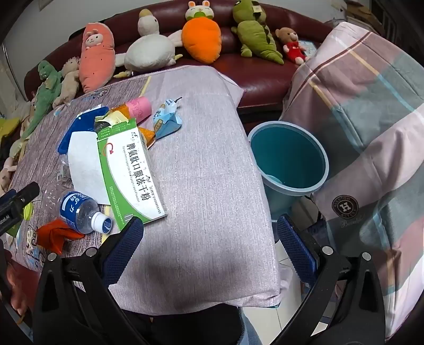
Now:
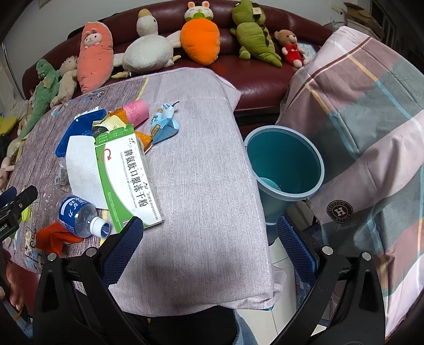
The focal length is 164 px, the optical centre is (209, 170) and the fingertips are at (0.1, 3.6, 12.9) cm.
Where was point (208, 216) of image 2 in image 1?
[212, 211]
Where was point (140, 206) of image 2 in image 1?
[143, 200]
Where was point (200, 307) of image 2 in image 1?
[205, 305]
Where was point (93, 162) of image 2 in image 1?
[95, 157]
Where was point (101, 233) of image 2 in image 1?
[102, 229]
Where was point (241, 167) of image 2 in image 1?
[245, 161]
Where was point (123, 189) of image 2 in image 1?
[126, 183]
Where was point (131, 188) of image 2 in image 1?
[133, 182]
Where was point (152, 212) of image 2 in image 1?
[155, 206]
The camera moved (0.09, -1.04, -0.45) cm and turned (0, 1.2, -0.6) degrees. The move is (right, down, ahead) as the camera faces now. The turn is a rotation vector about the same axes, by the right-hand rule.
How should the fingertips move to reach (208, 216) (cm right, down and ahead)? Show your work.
Match in image 1: (212, 211)
Lens distortion: small
With the camera's turn undone = (212, 211) rotated by (0, -1.2, 0.6) degrees = (208, 211)
Parallax in y = 211 − 216 = -5 px, too small to triangulate
Depth ≈ 24.2 cm
Right of the camera ≈ -0.2 cm
Down from the camera ≈ 7.0 cm
Offset = (right, down, depth) − fingertips = (-0.2, 7.0, 24.2) − (0.1, 3.6, 12.9) = (-0.3, 3.4, 11.3) cm
Between the fingers? no
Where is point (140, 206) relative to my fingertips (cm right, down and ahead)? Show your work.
Match in image 1: (143, 200)
Lens distortion: small
With the camera's turn undone = (143, 200) rotated by (0, -1.2, 0.6) degrees = (139, 200)
Parallax in y = 200 − 206 = -6 px, too small to triangulate
Depth ≈ 20.6 cm
Right of the camera ≈ -9.4 cm
Down from the camera ≈ 4.8 cm
Offset = (right, down, depth) − fingertips = (-9.4, 4.8, 20.6) − (0.1, 3.6, 12.9) = (-9.5, 1.2, 7.7) cm
Between the fingers? no
